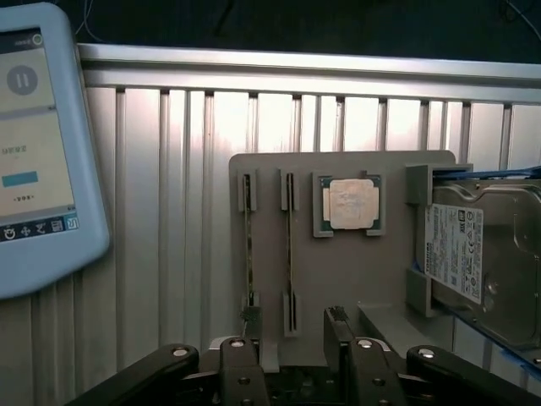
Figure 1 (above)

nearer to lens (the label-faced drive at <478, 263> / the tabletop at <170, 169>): The label-faced drive
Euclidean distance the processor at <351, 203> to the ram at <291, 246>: 64 mm
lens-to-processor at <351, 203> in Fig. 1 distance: 291 mm
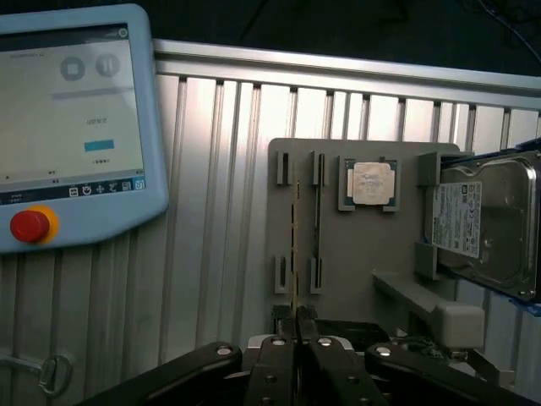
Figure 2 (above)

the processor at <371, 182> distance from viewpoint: 345 mm
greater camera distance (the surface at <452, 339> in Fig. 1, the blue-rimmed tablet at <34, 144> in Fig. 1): The surface at <452, 339> in Fig. 1
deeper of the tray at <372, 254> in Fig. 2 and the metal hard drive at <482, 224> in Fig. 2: The tray
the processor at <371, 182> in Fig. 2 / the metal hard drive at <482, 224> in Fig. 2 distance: 111 mm
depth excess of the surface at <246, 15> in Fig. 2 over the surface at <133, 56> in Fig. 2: 812 mm
